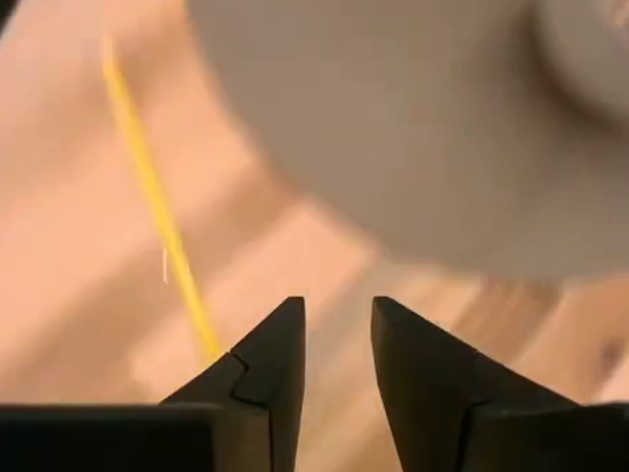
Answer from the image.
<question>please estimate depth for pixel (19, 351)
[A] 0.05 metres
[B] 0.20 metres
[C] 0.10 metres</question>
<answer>B</answer>
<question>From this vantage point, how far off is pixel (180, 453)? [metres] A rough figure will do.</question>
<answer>0.04 metres</answer>
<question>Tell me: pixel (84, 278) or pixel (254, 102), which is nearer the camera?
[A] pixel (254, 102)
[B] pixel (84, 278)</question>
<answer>B</answer>
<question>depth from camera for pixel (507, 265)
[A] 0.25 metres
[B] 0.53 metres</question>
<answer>A</answer>
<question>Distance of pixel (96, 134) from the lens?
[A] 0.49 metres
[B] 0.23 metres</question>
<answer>B</answer>
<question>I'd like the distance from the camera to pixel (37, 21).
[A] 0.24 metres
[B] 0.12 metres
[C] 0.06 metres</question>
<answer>A</answer>
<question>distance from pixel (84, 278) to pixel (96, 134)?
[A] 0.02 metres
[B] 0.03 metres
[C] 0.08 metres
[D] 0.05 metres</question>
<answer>C</answer>
